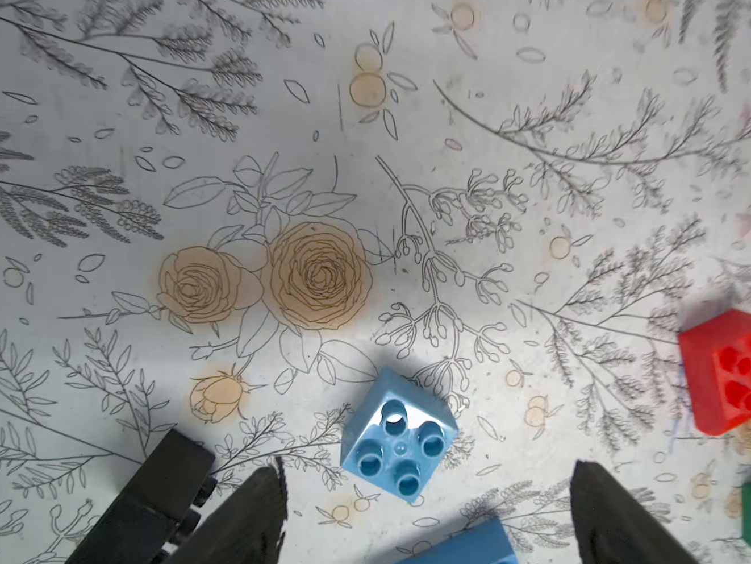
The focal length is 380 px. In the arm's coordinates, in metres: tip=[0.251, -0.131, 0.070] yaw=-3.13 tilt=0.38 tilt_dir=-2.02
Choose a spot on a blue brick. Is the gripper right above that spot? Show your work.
Blue brick: at (401, 427)
Where the gripper would land: (401, 400)
Error right in the image ~ 0.000 m
Error up in the image ~ -0.009 m
Image right, in the arm's axes = (cos(yaw), sin(yaw)) = (cos(-3.13), sin(-3.13)) = (-1.000, -0.012)
Image up, in the arm's axes = (-sin(yaw), cos(yaw)) = (0.012, -1.000)
Move = error right * image right + error up * image up = 0.000 * (-1.000, -0.012) + (-0.009) * (0.012, -1.000) = (0.000, 0.009) m
Goal = tip + move = (0.251, -0.131) + (0.000, 0.009) = (0.251, -0.122) m
Length of the move = sqrt(0.000**2 + 0.009**2) = 0.009 m
Lined up (within 0.02 m)? 0.009 < 0.02, so yes
